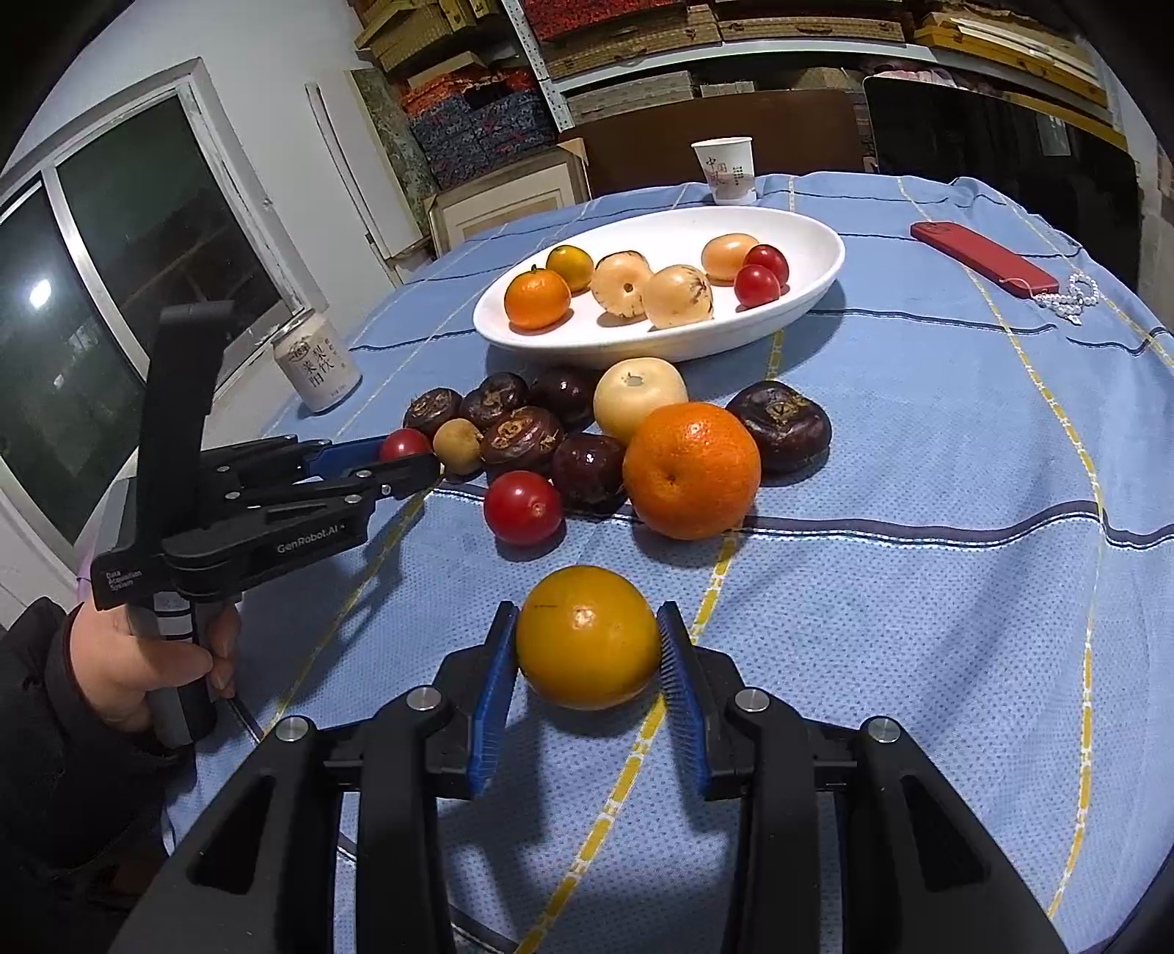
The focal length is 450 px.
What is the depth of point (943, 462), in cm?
14.1
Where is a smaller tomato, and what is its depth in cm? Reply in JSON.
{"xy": [405, 442], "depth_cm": 22.2}
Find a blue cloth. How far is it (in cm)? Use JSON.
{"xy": [939, 577], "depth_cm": 11.5}
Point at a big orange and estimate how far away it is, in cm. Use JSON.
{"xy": [690, 461], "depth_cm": 13.4}
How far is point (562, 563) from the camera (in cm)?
17.2
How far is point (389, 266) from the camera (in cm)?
135.4
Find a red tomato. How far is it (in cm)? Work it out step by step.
Location: (523, 508)
Endpoints: (483, 508), (561, 508)
Apparent span = 561 - 483 = 78 px
Physical span ≈ 3.0 cm
Depth = focal length × physical span / apparent span = 450 × 3.0 / 78 = 17.3 cm
